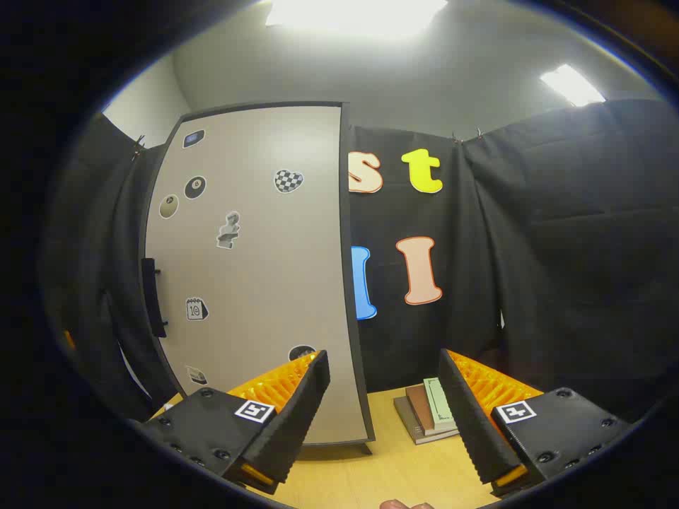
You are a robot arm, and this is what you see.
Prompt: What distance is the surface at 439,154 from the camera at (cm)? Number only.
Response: 102.1

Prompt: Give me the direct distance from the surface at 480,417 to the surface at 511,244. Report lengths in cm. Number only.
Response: 83.4

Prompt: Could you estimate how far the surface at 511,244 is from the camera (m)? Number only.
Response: 0.652

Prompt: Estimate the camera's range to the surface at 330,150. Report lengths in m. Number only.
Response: 0.365

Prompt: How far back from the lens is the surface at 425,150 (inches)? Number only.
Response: 40.9

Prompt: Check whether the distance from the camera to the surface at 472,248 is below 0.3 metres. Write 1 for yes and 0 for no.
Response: 0

